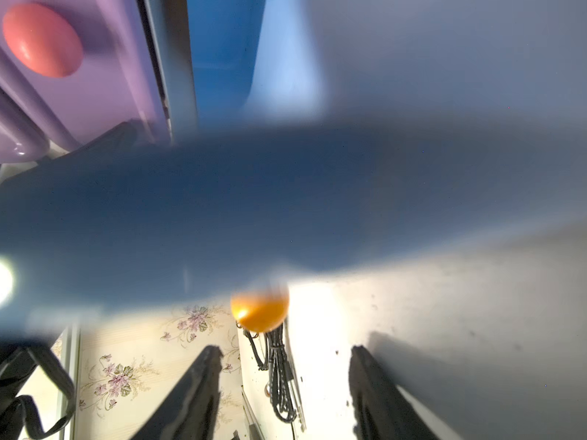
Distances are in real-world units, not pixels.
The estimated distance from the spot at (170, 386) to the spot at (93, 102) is 68.3 cm.
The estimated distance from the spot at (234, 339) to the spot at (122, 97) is 66.5 cm.
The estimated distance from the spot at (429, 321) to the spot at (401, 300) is 1.0 cm.
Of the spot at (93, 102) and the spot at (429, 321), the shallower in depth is the spot at (429, 321).
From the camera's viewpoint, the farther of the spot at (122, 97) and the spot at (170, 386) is the spot at (170, 386).
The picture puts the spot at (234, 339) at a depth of 68.1 cm.
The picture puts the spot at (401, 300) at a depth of 7.9 cm.
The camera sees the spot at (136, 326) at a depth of 62.3 cm.
